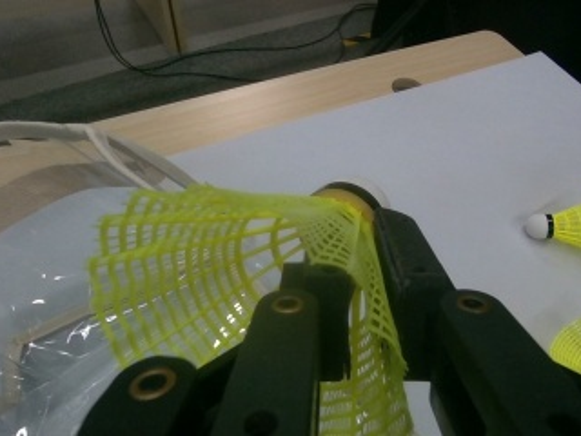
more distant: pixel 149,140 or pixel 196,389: pixel 149,140
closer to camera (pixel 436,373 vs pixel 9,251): pixel 436,373
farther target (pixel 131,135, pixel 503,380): pixel 131,135
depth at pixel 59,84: 145.5 cm
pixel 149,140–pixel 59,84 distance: 124.4 cm
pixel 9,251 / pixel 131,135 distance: 17.8 cm
